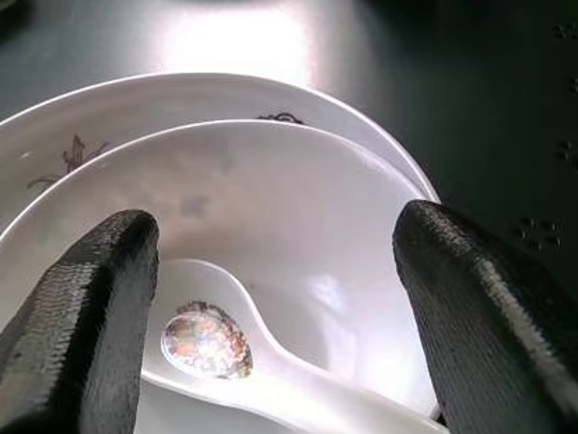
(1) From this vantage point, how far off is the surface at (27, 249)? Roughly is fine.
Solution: 17 centimetres
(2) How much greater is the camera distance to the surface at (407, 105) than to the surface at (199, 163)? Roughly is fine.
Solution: 9 centimetres
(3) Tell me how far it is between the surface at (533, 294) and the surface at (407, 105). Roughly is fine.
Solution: 22 centimetres
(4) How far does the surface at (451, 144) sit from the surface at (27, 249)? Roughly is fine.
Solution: 18 centimetres
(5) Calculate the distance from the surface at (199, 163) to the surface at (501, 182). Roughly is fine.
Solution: 13 centimetres
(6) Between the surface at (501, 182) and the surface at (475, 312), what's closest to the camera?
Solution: the surface at (475, 312)
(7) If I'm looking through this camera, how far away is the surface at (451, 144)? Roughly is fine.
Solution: 26 centimetres
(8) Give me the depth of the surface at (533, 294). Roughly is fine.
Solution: 7 centimetres
